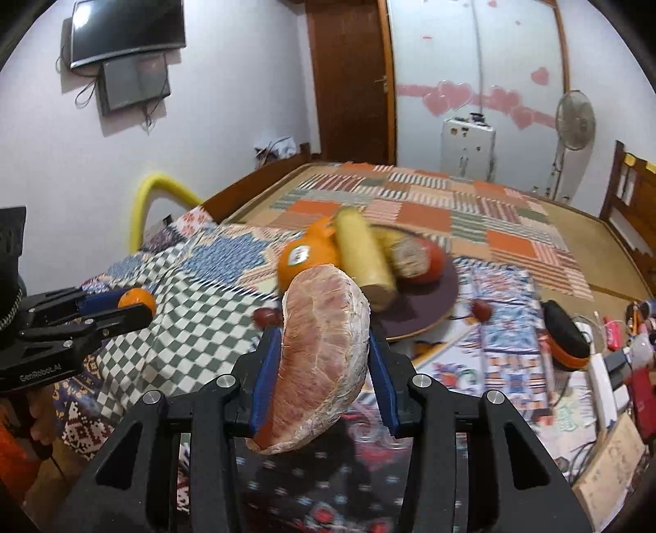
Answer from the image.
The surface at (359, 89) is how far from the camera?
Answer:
About 211.5cm from the camera.
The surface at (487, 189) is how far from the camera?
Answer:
About 97.2cm from the camera.
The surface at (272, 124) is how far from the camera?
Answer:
About 196.9cm from the camera.
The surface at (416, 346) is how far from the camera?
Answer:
About 20.9cm from the camera.
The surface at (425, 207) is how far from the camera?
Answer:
About 83.5cm from the camera.
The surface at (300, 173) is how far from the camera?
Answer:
About 124.9cm from the camera.
